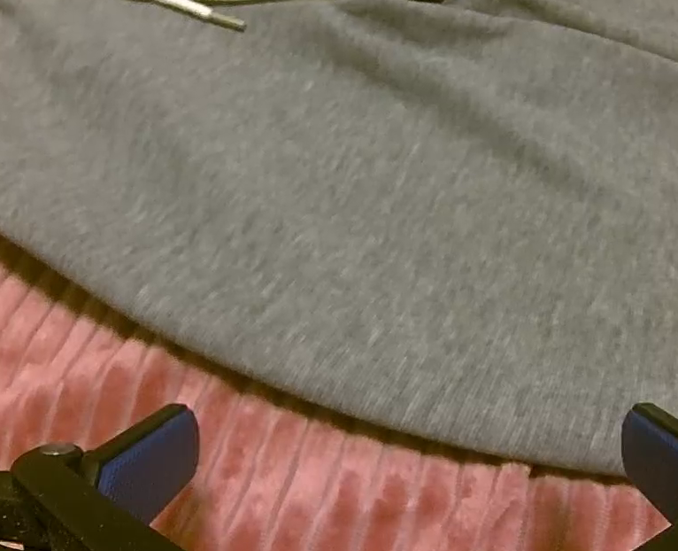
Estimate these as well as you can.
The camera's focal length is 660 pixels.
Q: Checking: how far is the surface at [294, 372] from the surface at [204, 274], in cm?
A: 4.8
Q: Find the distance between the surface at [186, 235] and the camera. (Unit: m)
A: 0.237
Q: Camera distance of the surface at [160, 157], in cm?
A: 26.2
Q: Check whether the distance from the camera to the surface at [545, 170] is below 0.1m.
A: Nope
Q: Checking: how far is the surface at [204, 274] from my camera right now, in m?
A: 0.227
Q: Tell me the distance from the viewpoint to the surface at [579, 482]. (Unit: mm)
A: 193
